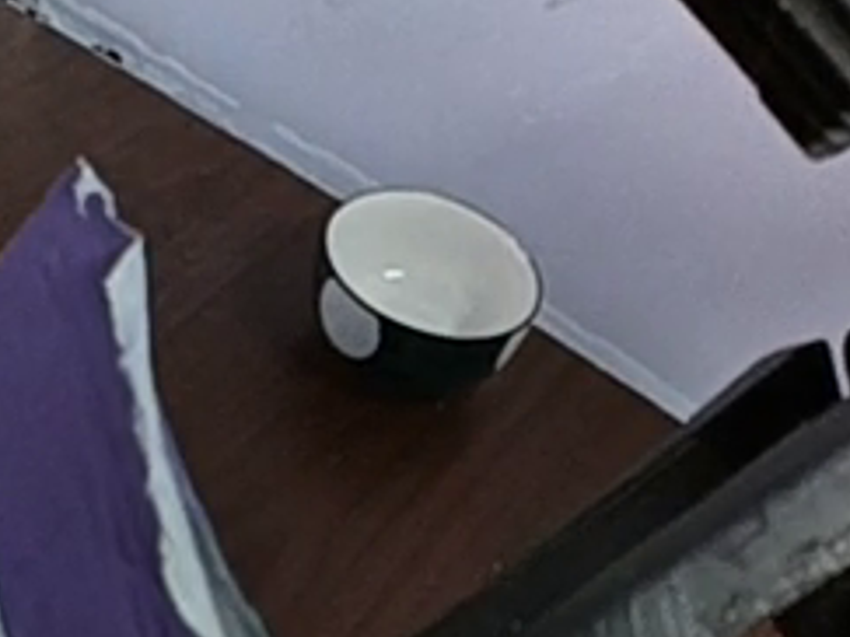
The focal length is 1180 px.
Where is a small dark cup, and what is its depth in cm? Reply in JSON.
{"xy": [431, 292], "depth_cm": 59.6}
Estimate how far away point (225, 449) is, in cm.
54.2
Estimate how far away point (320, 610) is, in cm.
50.1
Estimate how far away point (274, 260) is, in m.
0.638
